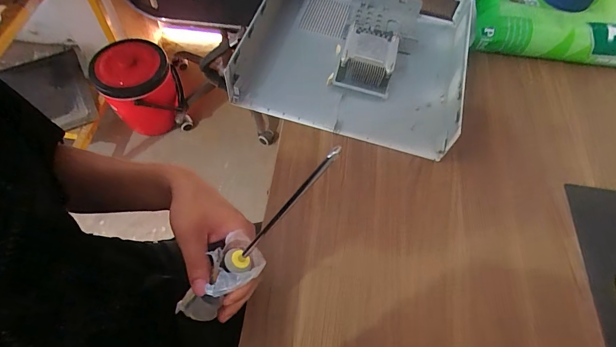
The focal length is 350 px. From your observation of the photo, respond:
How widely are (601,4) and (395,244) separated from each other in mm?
620

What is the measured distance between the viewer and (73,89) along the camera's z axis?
3.785 ft

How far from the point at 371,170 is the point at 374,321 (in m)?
0.199

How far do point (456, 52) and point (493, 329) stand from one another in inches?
18.24

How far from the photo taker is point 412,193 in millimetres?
486

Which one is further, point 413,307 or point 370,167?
point 370,167

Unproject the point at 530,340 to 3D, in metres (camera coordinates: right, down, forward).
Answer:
(0.247, 0.185, 0.389)

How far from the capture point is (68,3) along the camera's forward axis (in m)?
1.113

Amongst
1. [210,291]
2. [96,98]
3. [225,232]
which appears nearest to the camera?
[210,291]

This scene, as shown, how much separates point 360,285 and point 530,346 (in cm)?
19.3

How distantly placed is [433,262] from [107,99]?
1.093 m

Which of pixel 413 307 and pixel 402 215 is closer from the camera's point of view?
pixel 413 307

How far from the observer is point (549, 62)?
0.644 m

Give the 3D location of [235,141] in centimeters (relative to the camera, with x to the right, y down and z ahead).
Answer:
(-26.7, -11.7, 129.3)

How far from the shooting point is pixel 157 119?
1.138 meters

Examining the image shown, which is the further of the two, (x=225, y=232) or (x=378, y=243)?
(x=378, y=243)

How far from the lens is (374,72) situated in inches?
21.54

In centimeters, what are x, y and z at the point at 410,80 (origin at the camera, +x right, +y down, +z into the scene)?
(17.3, -15.7, 59.4)

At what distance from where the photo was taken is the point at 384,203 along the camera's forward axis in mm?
479

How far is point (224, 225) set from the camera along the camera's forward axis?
33.1 centimetres

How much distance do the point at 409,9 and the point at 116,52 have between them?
2.729 ft

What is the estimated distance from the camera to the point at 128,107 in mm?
1112

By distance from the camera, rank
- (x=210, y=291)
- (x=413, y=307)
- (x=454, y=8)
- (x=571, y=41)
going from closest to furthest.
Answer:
(x=210, y=291) → (x=413, y=307) → (x=571, y=41) → (x=454, y=8)
